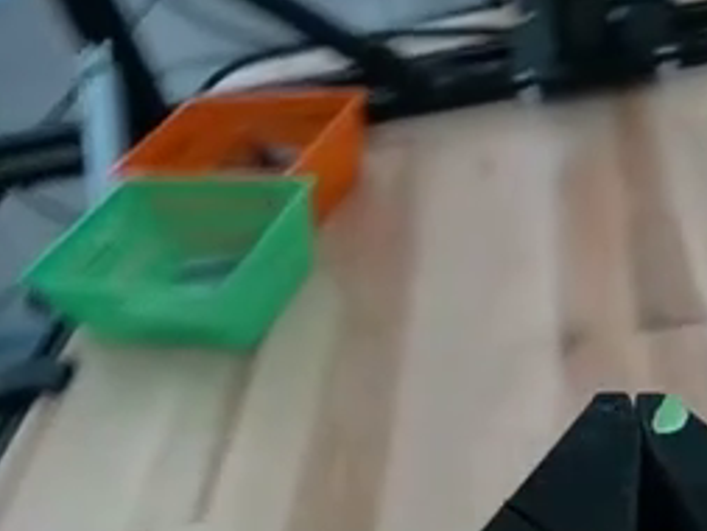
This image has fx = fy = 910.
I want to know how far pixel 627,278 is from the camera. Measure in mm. 504
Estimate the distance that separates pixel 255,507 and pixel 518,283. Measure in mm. 193
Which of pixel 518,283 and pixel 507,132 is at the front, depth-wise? pixel 518,283
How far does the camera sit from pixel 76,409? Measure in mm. 571
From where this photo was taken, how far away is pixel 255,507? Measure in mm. 462
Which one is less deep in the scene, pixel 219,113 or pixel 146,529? pixel 146,529
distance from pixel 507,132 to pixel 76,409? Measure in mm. 344
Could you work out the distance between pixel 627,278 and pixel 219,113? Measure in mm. 359
